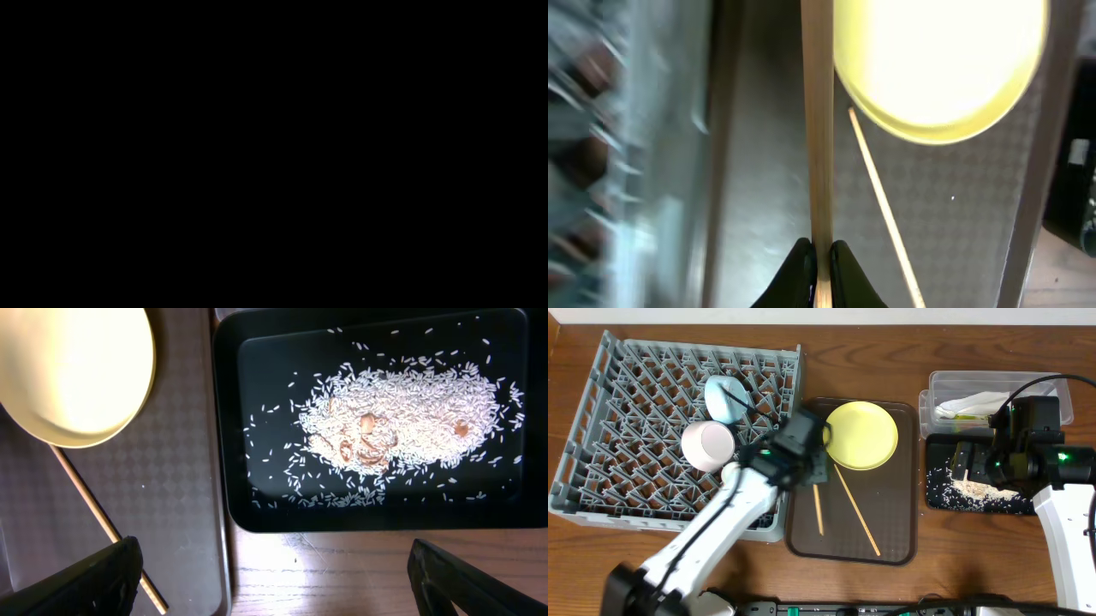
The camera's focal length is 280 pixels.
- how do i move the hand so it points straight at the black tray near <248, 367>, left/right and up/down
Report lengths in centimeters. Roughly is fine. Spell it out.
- Left by two centimetres, up by four centimetres
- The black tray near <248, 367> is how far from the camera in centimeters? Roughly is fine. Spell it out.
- Twenty-seven centimetres
